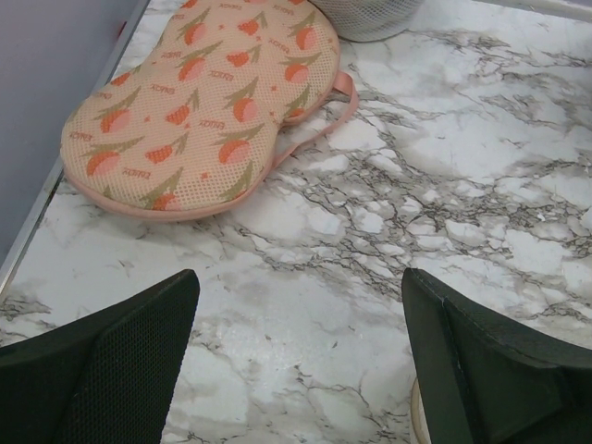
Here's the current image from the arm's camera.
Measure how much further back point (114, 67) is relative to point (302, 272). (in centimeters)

About 11.1 centimetres

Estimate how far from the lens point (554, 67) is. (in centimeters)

About 46.5 centimetres

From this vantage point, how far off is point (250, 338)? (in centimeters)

About 32.8 centimetres

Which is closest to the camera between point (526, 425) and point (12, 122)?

Point (526, 425)

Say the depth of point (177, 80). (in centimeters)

About 37.4 centimetres

